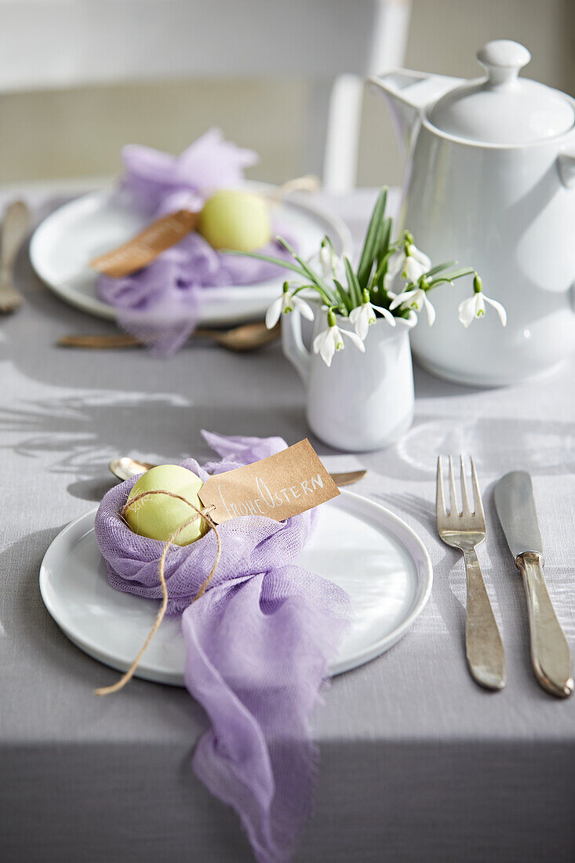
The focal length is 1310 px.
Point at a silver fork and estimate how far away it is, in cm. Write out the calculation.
Location: (478, 595)
Endpoints: (449, 456), (493, 689)
Size in the image = sqrt((493 - 449)^2 + (689 - 456)^2) = 237 px
Real size ≈ 11.5 cm
Depth = focal length * real size / size in the image = 1310 * 11.5 / 237 = 63.6 cm
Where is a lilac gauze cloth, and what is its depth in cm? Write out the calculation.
Location: (192, 256)
Endpoints: (160, 353), (206, 132)
Size in the image = sqrt((206 - 160)^2 + (353 - 132)^2) = 226 px
Real size ≈ 15.7 cm
Depth = focal length * real size / size in the image = 1310 * 15.7 / 226 = 91.0 cm
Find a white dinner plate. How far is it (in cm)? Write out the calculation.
Location: (329, 552)
Endpoints: (46, 607), (430, 569)
Size in the image = sqrt((430 - 46)^2 + (607 - 569)^2) = 386 px
Real size ≈ 19.1 cm
Depth = focal length * real size / size in the image = 1310 * 19.1 / 386 = 64.8 cm
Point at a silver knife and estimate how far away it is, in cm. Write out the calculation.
Location: (534, 583)
Endpoints: (508, 474), (560, 697)
Size in the image = sqrt((560 - 508)^2 + (697 - 474)^2) = 229 px
Real size ≈ 11.5 cm
Depth = focal length * real size / size in the image = 1310 * 11.5 / 229 = 65.8 cm
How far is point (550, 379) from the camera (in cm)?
84.2
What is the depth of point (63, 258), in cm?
96.2
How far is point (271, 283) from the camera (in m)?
0.921
